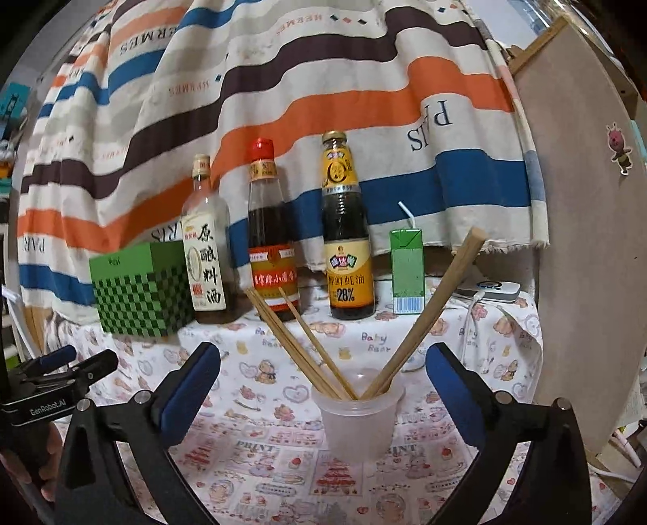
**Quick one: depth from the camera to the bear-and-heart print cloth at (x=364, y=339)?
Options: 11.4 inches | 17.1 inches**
11.4 inches

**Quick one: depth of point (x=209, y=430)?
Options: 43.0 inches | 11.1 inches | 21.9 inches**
11.1 inches

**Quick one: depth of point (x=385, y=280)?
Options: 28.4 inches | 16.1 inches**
16.1 inches

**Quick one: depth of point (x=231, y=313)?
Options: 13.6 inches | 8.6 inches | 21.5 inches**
13.6 inches

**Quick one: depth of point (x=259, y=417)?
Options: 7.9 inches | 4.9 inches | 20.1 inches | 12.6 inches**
12.6 inches

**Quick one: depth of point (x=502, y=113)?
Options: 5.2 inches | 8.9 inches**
8.9 inches

